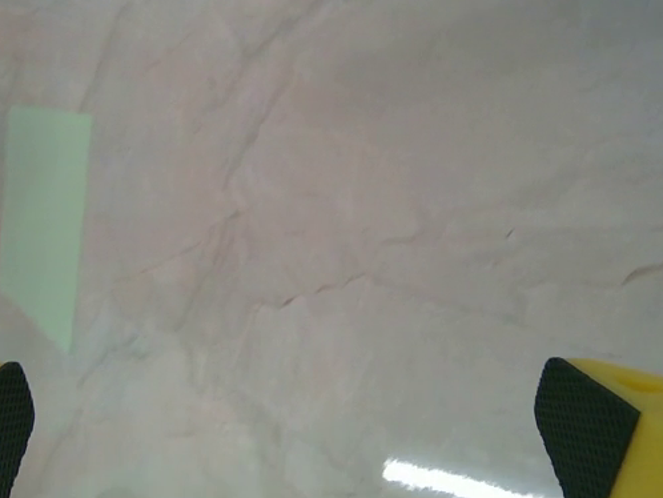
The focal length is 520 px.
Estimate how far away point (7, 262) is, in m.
0.524
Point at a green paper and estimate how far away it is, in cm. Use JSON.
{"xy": [48, 141], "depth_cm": 45.3}
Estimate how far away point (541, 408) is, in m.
0.092
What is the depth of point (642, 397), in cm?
7.2
